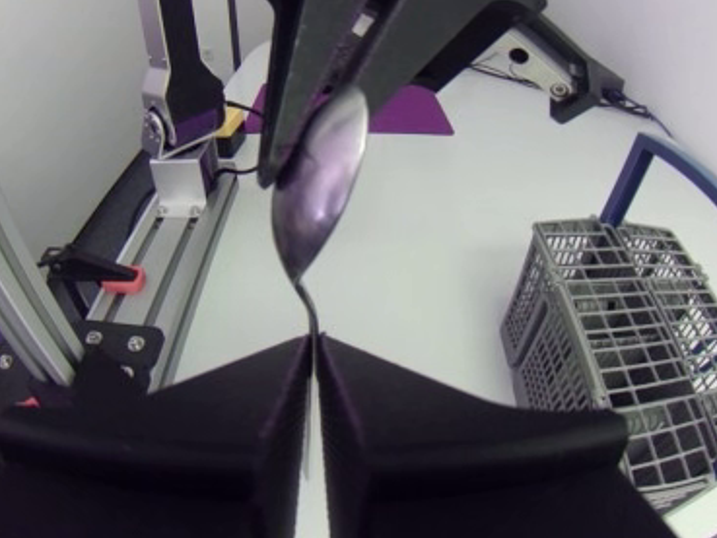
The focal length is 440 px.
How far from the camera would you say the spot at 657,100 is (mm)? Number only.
820
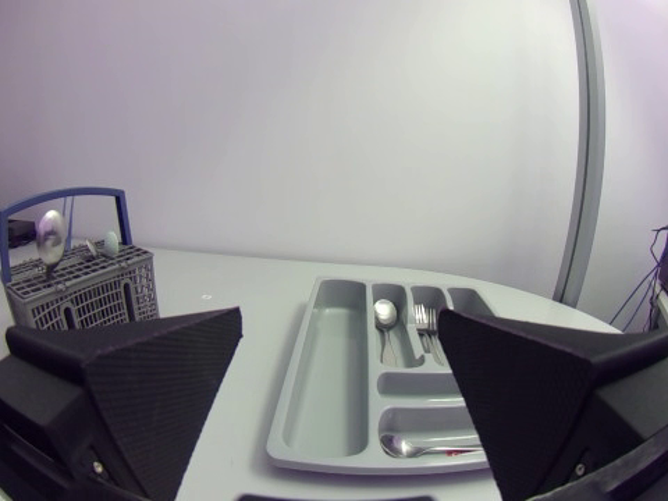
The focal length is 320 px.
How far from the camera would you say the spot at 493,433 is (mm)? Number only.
65
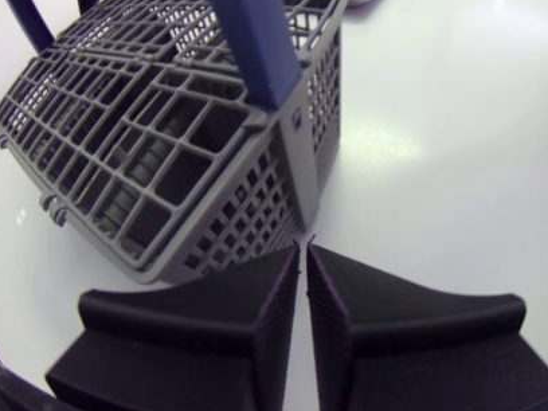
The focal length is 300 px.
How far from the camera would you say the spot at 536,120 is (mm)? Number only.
194
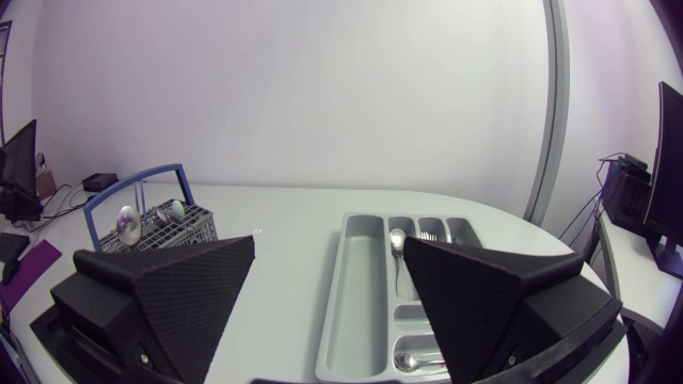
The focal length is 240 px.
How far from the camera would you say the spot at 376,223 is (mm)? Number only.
509
